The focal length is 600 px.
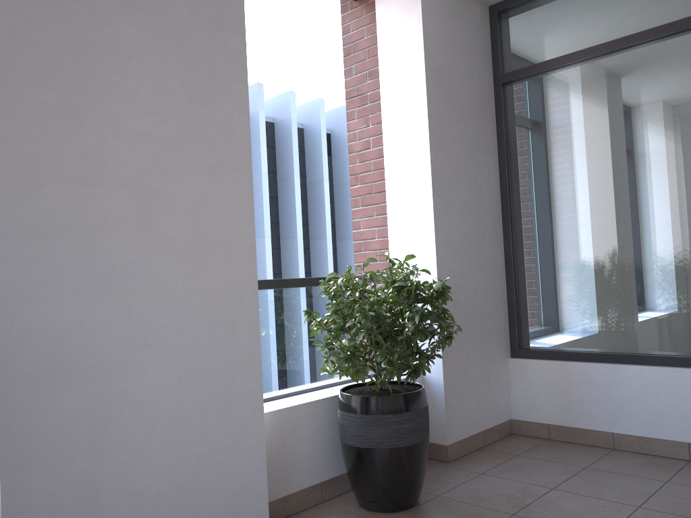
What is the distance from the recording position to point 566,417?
3.72 metres

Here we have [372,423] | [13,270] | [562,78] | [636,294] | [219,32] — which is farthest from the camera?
[562,78]

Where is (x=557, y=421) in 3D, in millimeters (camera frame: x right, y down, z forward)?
(1328, 1019, 3757)

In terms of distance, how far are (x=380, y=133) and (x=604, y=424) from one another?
2219 millimetres

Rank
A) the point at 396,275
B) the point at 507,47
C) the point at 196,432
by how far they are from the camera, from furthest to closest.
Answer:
the point at 507,47 → the point at 396,275 → the point at 196,432

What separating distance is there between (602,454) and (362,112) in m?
2.52

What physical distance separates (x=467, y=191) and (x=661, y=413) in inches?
66.2

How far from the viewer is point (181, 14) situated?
235 cm

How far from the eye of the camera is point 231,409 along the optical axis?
2.40 m

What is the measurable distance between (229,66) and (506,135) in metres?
2.21

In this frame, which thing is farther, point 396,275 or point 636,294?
point 636,294

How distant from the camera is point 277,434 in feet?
9.01

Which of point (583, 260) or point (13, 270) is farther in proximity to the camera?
point (583, 260)

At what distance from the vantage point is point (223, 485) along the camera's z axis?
92.5 inches

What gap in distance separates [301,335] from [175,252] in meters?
1.07

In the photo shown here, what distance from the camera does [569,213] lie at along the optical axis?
375 cm

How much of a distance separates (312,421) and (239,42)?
1.78 metres

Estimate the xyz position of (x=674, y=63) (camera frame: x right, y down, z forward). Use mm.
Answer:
(1829, -1090, 3328)

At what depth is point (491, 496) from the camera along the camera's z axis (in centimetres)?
289

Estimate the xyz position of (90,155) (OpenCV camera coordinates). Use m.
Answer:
(-0.88, -0.36, 2.05)

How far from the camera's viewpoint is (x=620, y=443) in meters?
3.49

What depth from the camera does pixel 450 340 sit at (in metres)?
2.79

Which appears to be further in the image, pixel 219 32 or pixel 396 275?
pixel 396 275
